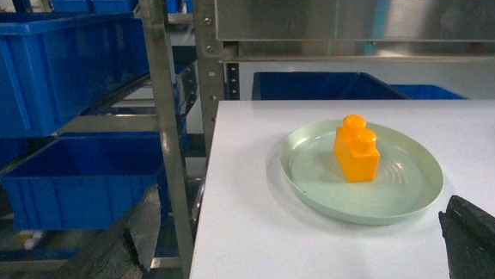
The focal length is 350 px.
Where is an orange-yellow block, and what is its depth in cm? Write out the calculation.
Location: (355, 149)
Edge pixels: (349, 115), (361, 181)
Size in pixels = sqrt((361 - 349)^2 + (181 - 115)^2) = 67 px
Real size: about 7.5 cm
Distance = focal length * real size / size in pixels = 350 * 7.5 / 67 = 39.2 cm
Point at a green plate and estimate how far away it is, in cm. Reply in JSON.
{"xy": [408, 183], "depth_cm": 38.5}
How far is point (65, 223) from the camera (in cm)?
95.7
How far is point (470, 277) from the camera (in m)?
0.089
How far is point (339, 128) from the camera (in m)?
0.406
